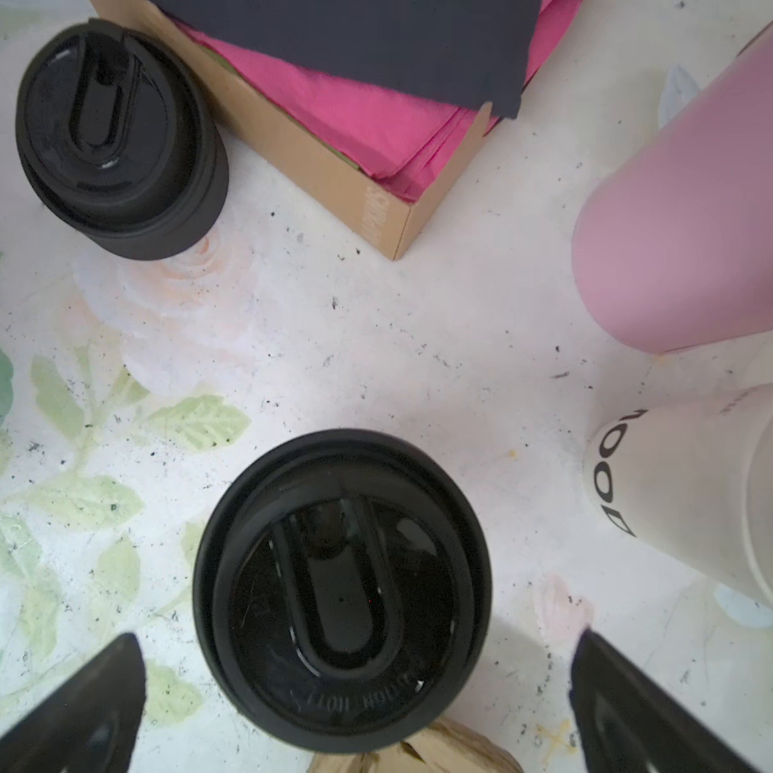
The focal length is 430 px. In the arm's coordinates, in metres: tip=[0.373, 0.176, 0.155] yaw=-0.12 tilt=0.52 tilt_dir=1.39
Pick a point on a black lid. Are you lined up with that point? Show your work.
Black lid: pixel (341, 575)
Going straight down, the gripper lands at: (357, 613)
Error right in the picture ≈ -0.005 m
Error up in the picture ≈ 0.009 m
Picture right, in the arm's axes = (cos(yaw), sin(yaw)) = (cos(-0.12), sin(-0.12)) = (0.993, -0.120)
Picture up, in the arm's axes = (-sin(yaw), cos(yaw)) = (0.120, 0.993)
Move = error right × picture right + error up × picture up = -0.005 × (0.993, -0.120) + 0.009 × (0.120, 0.993) = (-0.004, 0.010) m
Target = tip + move = (0.373, 0.176) + (-0.004, 0.010) = (0.369, 0.186) m
Length of the move = √((-0.004)² + 0.010²) = 0.011 m
Lined up (within 0.02 m)? 0.011 < 0.02, so yes
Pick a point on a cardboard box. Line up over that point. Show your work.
Cardboard box: pixel (379, 216)
Going straight down, the gripper lands at: (357, 613)
Error right in the picture ≈ 0.011 m
Error up in the picture ≈ 0.140 m
Picture right, in the arm's axes = (cos(yaw), sin(yaw)) = (cos(-0.12), sin(-0.12)) = (0.993, -0.120)
Picture up, in the arm's axes = (-sin(yaw), cos(yaw)) = (0.120, 0.993)
Move = error right × picture right + error up × picture up = 0.011 × (0.993, -0.120) + 0.140 × (0.120, 0.993) = (0.028, 0.138) m
Target = tip + move = (0.373, 0.176) + (0.028, 0.138) = (0.401, 0.314) m
Length of the move = √(0.028² + 0.138²) = 0.141 m
Lined up to begin with (within 0.02 m)? 0.141 ≥ 0.02, so no
